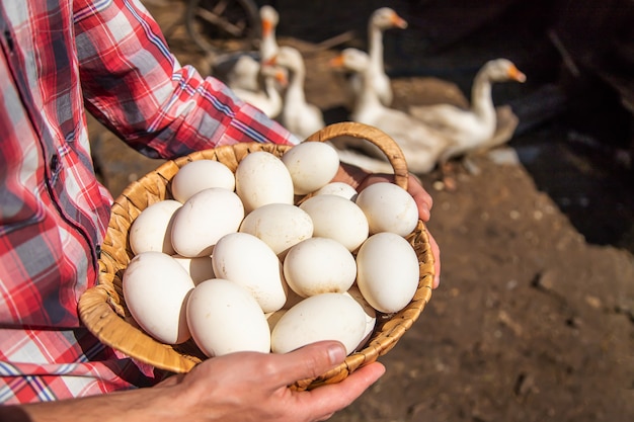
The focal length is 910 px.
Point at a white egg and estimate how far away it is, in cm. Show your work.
Pixel: (320, 323)
Edge pixels: (271, 333), (365, 314)
Size in pixels = √((365 - 271)² + (333 - 314)²) = 96 px
True size ≈ 8.8 cm
Depth = focal length · true size / size in pixels = 910 · 8.8 / 96 = 83.4 cm
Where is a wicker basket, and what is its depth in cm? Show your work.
Pixel: (185, 356)
Edge pixels: (82, 296), (428, 241)
Size in pixels = √((428 - 82)² + (296 - 241)²) = 350 px
True size ≈ 33.1 cm
Depth = focal length · true size / size in pixels = 910 · 33.1 / 350 = 86.1 cm
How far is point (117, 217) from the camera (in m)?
0.909
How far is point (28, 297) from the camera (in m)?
0.747
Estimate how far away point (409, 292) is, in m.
0.883
